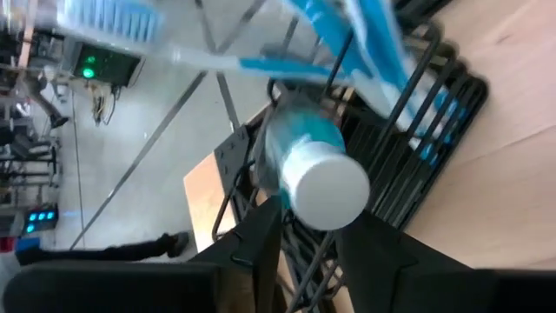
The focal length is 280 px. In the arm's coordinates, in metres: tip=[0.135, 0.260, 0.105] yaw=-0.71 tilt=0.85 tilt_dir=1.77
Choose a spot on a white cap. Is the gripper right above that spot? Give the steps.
White cap: at (326, 188)
Going straight down, the gripper lands at: (400, 202)
Gap right in the image ≈ 0.026 m (as if seen from straight overhead; perspective puts the point's pixel left of the landing spot)
Gap up in the image ≈ 0.007 m
Image right, in the arm's axes = (cos(yaw), sin(yaw)) = (cos(-0.71), sin(-0.71)) = (0.758, -0.652)
Image up, in the arm's axes = (-sin(yaw), cos(yaw)) = (0.652, 0.758)
Move = gap right × image right + gap up × image up = 0.026 × (0.758, -0.652) + 0.007 × (0.652, 0.758) = (0.024, -0.012) m
Goal = tip + move = (0.135, 0.260) + (0.024, -0.012) = (0.159, 0.248) m
Distance to move = √(0.024² + (-0.012)²) = 0.027 m
Lined up (within 0.02 m)? 0.027 ≥ 0.02, so no
